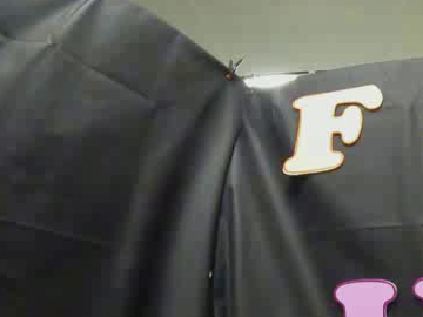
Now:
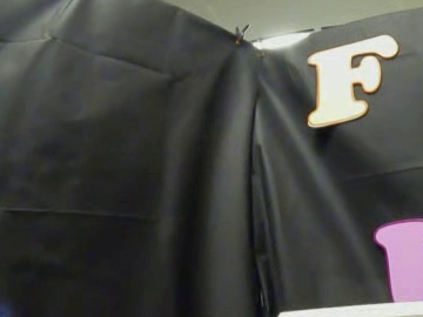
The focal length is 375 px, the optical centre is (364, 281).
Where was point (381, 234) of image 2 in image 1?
[341, 291]
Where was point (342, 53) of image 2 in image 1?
[327, 100]
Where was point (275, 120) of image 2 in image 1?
[251, 162]
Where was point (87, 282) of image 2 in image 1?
[40, 301]
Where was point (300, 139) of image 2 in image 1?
[273, 184]
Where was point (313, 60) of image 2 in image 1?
[297, 104]
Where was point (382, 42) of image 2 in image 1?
[368, 93]
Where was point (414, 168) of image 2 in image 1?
[382, 227]
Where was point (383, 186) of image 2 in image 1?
[349, 242]
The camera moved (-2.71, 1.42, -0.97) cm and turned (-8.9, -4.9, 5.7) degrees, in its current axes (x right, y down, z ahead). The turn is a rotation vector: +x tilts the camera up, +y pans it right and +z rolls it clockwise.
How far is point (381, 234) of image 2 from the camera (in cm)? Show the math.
Same point in image 1: (341, 291)
Lens distortion: too large to triangulate
Estimated depth ≈ 91.1 cm
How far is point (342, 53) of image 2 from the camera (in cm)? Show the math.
Same point in image 1: (327, 100)
Lens distortion: too large to triangulate
Estimated depth ≈ 93.8 cm
